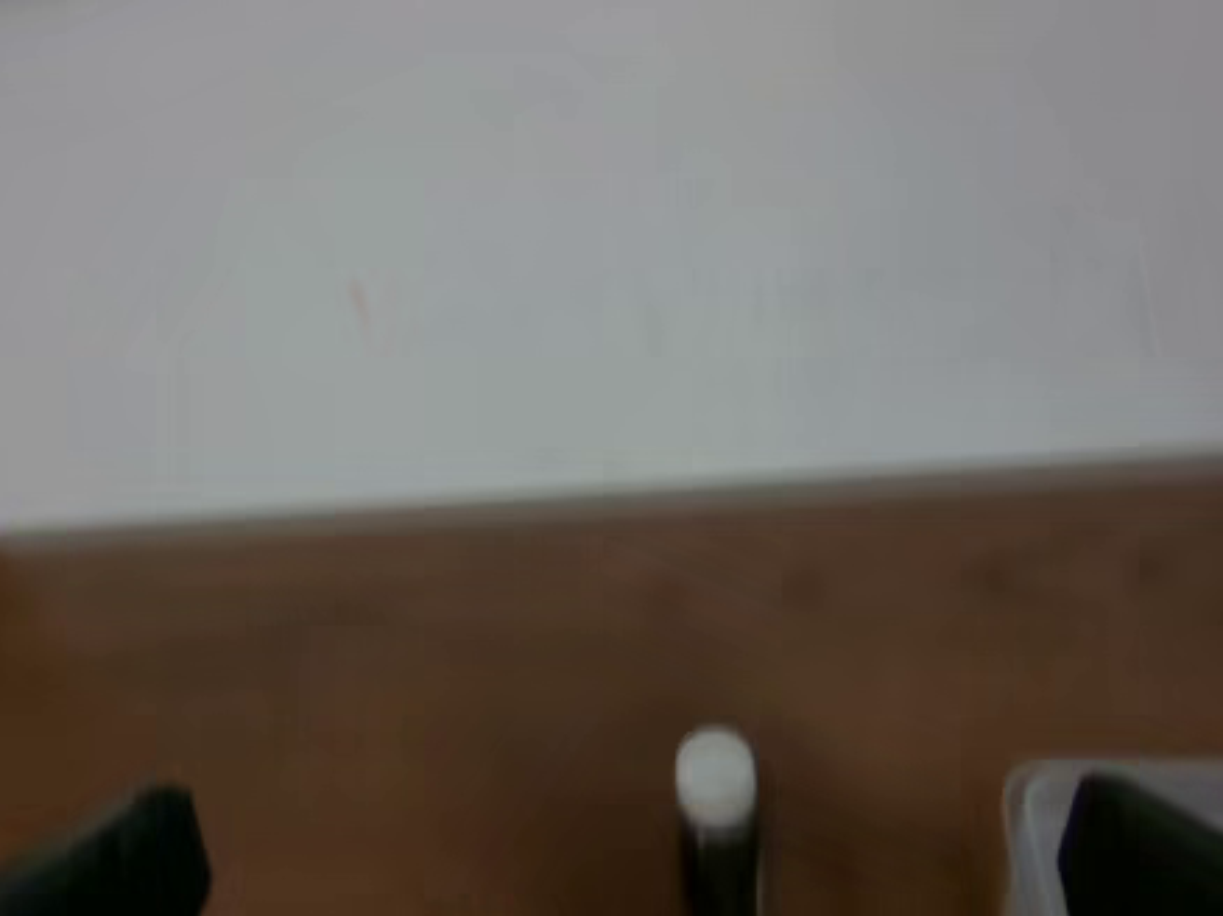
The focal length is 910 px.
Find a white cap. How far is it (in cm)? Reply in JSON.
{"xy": [719, 772], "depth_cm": 34.1}
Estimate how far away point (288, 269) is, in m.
0.552
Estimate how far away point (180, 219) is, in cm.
53.6
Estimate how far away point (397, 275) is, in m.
0.550
